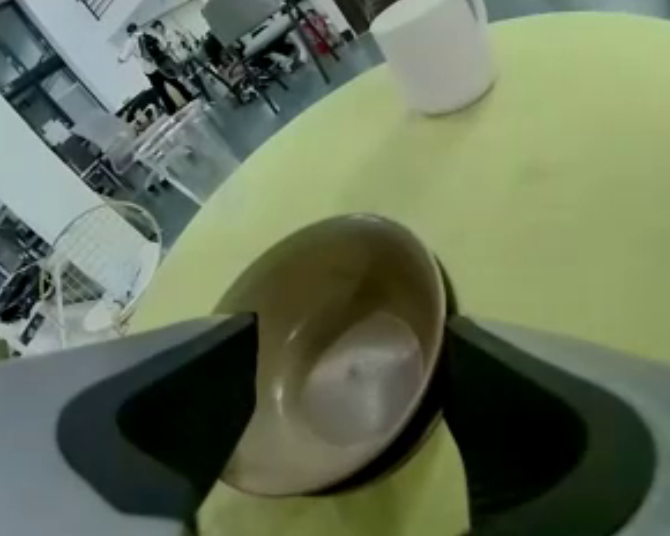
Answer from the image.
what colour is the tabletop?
the tabletop is a yellow-green colour.

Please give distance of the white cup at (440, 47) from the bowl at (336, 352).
0.217m

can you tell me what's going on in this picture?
a gripper's two jaws are around a tilted brownish bowl over a round yellow-green table with a white mug on it, and there are chairs and people in the room behind.

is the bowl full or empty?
it looks empty

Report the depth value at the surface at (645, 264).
0.129m

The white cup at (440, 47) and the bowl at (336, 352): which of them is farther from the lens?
the white cup

